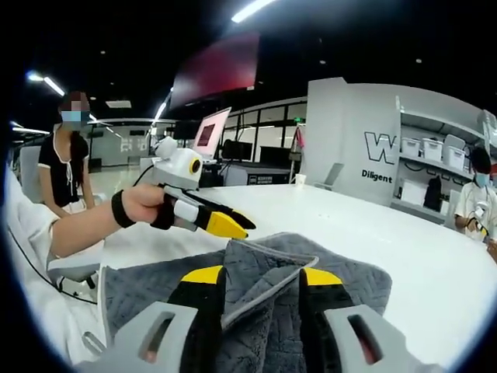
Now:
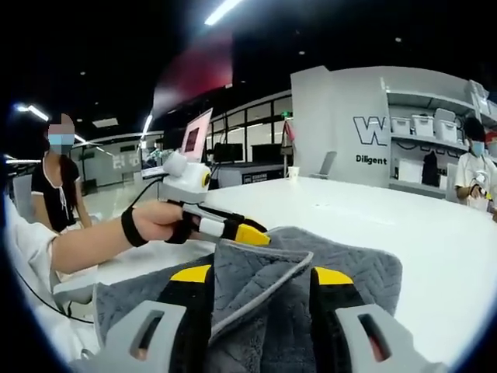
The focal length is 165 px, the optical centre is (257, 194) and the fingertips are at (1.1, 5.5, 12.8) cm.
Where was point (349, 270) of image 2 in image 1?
[344, 279]
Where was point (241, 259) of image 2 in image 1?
[250, 257]
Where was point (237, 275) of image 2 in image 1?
[246, 272]
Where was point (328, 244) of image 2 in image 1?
[327, 254]
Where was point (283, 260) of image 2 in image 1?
[290, 263]
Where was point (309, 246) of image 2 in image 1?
[310, 254]
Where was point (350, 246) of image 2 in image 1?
[347, 258]
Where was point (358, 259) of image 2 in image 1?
[353, 270]
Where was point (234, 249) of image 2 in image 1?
[245, 248]
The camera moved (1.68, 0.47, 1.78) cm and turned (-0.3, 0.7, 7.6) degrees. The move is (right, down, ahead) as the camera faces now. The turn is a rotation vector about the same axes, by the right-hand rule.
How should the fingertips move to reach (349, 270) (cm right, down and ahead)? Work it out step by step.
Match in image 1: (344, 279)
Lens distortion: too large to triangulate
Estimated depth: about 16.9 cm
Right of the camera: about 11.7 cm
Down from the camera: about 9.7 cm
Offset = (right, down, depth) - fingertips = (11.7, 9.7, 16.9) - (1.1, 5.5, 12.8) = (10.6, 4.2, 4.1) cm
Between the fingers? no
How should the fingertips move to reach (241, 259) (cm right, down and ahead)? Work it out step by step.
Match in image 1: (250, 257)
Lens distortion: too large to triangulate
Estimated depth: about 18.8 cm
Right of the camera: about -2.0 cm
Down from the camera: about 7.9 cm
Offset = (right, down, depth) - fingertips = (-2.0, 7.9, 18.8) - (1.1, 5.5, 12.8) = (-3.1, 2.4, 6.0) cm
Between the fingers? no
